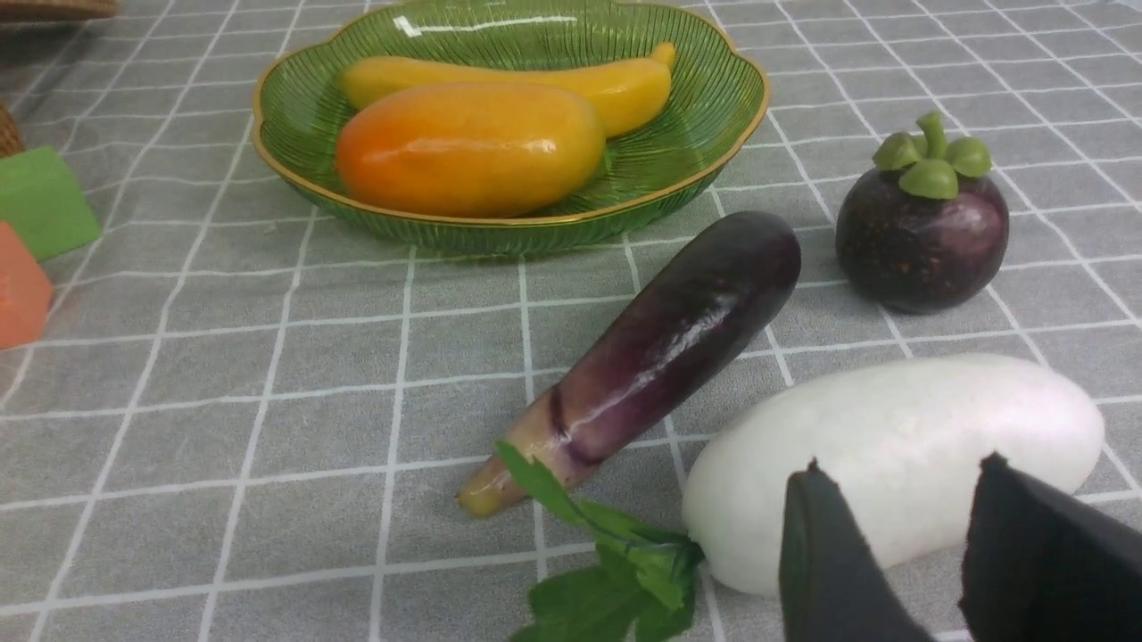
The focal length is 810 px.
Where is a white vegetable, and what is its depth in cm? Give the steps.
Position in the image: (897, 422)
Edges: (682, 514), (1099, 412)
Size in pixels = √((1099 − 682)² + (514 − 412)²) = 429 px
Real size ≈ 12.3 cm
Depth = focal length × real size / size in pixels = 810 × 12.3 / 429 = 23.2 cm
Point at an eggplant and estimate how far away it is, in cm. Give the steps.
Position in the image: (719, 291)
Edges: (623, 309), (702, 385)
Size in pixels = √((702 − 623)² + (385 − 309)²) = 110 px
Real size ≈ 3.9 cm
Depth = focal length × real size / size in pixels = 810 × 3.9 / 110 = 28.7 cm
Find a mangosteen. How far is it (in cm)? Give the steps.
Position in the image: (922, 217)
Edges: (876, 300), (982, 143)
Size in pixels = √((982 − 876)² + (300 − 143)²) = 189 px
Real size ≈ 6.9 cm
Depth = focal length × real size / size in pixels = 810 × 6.9 / 189 = 29.6 cm
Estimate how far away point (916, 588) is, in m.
0.240
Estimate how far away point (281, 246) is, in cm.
37.2
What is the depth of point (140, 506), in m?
0.267
